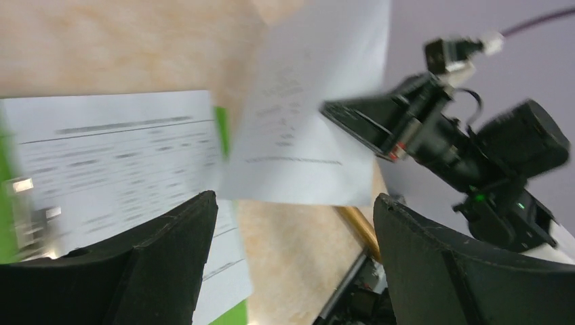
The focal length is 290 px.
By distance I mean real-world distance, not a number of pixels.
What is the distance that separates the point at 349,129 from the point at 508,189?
18.1 cm

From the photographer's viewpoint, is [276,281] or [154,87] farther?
[276,281]

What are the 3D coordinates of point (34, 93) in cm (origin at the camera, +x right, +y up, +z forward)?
(-24.1, 6.4, 27.1)

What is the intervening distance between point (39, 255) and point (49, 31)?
0.703 feet

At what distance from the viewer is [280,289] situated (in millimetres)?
470

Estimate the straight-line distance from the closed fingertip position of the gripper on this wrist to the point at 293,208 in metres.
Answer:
0.356

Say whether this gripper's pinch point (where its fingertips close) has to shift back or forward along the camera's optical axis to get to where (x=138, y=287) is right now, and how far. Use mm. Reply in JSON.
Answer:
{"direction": "back", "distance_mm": 72}

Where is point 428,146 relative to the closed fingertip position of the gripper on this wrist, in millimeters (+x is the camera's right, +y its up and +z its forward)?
(148, 37, 168)

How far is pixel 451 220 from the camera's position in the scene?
728 millimetres

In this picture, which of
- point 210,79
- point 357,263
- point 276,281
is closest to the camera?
point 210,79

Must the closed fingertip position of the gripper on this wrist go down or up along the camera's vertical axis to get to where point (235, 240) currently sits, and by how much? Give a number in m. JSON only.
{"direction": "down", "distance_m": 0.092}

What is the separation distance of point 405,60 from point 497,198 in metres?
0.370

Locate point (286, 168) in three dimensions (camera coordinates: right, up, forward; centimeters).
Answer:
(-0.7, -0.6, 32.4)

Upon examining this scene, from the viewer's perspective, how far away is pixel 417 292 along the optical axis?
9.5cm

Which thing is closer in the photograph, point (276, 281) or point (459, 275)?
point (459, 275)

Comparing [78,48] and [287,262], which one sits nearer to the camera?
[78,48]

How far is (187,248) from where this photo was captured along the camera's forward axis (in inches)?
4.37

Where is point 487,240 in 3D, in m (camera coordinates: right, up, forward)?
(0.214, -0.086, 0.318)

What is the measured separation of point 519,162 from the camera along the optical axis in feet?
0.970

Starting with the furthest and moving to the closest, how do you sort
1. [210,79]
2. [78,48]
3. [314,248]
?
[314,248], [210,79], [78,48]

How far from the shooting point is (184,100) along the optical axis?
371mm

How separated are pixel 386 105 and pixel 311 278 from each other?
0.344 meters

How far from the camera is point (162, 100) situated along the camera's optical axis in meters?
0.353

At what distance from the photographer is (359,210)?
0.582 meters

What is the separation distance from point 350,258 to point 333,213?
11.3 centimetres

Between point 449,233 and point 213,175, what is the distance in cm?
34.1

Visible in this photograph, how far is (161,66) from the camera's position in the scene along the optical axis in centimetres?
35.4
